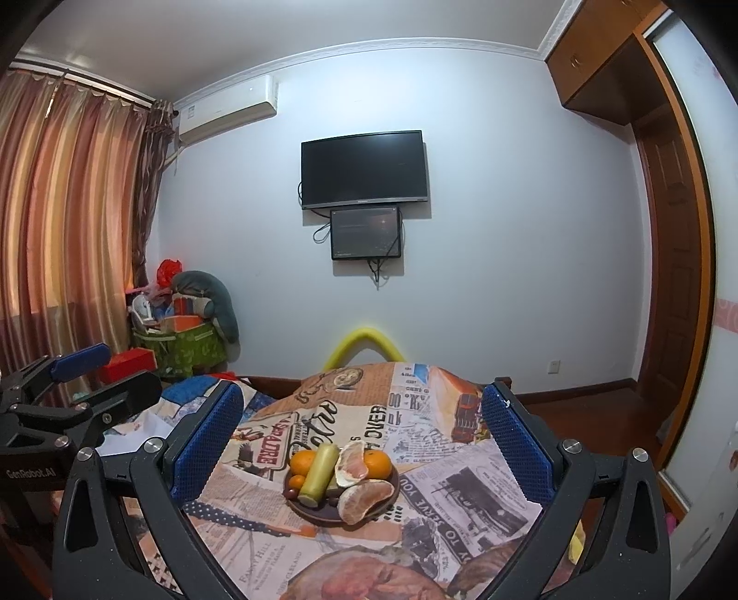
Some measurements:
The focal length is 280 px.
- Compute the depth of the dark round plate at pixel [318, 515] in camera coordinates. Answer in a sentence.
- In this image, the depth of the dark round plate at pixel [318, 515] is roughly 1.1 ft.
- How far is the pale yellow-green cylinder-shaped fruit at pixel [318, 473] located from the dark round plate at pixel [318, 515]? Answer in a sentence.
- The actual distance between the pale yellow-green cylinder-shaped fruit at pixel [318, 473] and the dark round plate at pixel [318, 515] is close to 0.2 ft.
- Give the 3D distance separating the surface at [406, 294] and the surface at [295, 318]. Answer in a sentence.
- Between the surface at [406, 294] and the surface at [295, 318], the distance is 2.3 ft.
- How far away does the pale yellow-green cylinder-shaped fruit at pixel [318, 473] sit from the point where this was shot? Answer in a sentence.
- The depth of the pale yellow-green cylinder-shaped fruit at pixel [318, 473] is 1.3 ft.
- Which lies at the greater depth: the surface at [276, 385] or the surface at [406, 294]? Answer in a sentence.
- Of the surface at [276, 385] and the surface at [406, 294], the more remote from the camera is the surface at [406, 294].
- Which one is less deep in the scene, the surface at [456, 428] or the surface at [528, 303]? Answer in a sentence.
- Checking the surface at [456, 428] against the surface at [528, 303], the one with less depth is the surface at [456, 428].
